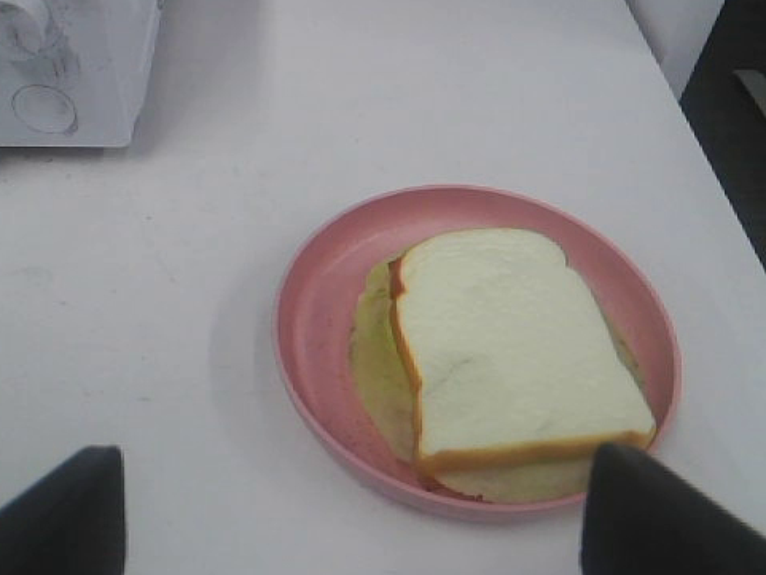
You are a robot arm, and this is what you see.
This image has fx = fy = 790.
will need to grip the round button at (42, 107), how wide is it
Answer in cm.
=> ~3.6 centimeters
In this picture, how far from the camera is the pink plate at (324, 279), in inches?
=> ~17.8 inches
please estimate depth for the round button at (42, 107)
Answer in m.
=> ~0.480 meters
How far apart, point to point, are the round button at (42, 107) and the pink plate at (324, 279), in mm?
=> ~201 millimeters
